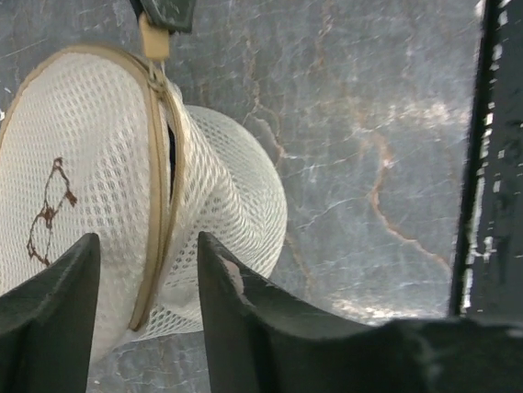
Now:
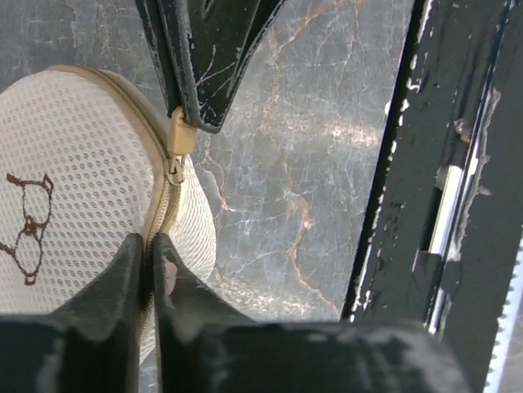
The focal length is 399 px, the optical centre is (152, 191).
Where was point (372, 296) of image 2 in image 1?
[497, 244]
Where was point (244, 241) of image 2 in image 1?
[311, 190]
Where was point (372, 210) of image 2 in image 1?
[478, 135]
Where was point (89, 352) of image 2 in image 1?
on the gripper
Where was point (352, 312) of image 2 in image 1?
[468, 265]
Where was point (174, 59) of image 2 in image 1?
moved
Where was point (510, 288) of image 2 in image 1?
out of view
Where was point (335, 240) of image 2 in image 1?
[430, 178]
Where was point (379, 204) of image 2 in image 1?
[486, 127]
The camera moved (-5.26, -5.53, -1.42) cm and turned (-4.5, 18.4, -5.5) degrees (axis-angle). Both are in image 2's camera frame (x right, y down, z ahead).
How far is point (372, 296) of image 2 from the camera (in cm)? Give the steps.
Same point in image 1: (497, 244)
Lens distortion: small
Corrected for the turn = (497, 244) rotated by (4.5, -18.4, 5.5) degrees = (311, 227)
Parallax in y = 227 - 296 = -69 px
Pixels from centre = 227 - 191 = 36 px
Depth = (focal length × move down - pixels from centre × move ahead) / parallax = (399 × (-5.53) - 36 × (-1.42)) / (-69) = (-2206.47 - (-51.12)) / (-69) = -2155.35 / (-69) = 31.2 cm
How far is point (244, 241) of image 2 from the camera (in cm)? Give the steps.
Same point in image 1: (311, 190)
Lens distortion: small
Corrected for the turn = (311, 190) rotated by (4.5, -18.4, 5.5) degrees = (176, 168)
Parallax in y = 168 - 241 = -73 px
Pixels from centre = 168 - 191 = -23 px
Depth = (focal length × move down - pixels from centre × move ahead) / parallax = (399 × (-5.53) - (-23) × (-1.42)) / (-73) = (-2206.47 - 32.66) / (-73) = -2239.13 / (-73) = 30.7 cm
